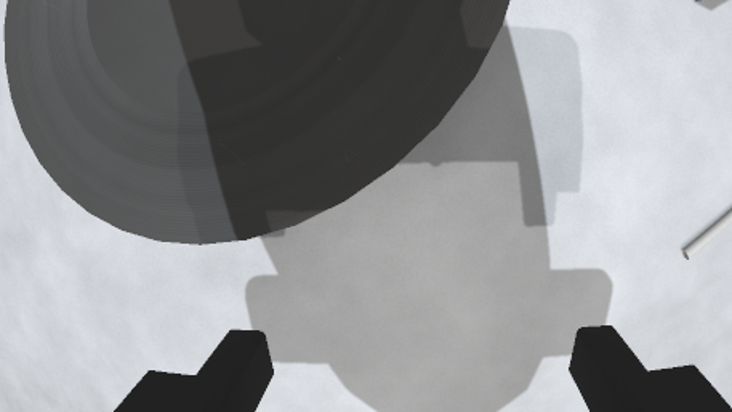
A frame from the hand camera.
* **tool tip to the spot at (52,72):** 18.5 centimeters
* **fingertip proximity the spot at (341,20) or the spot at (52,358):** the spot at (341,20)
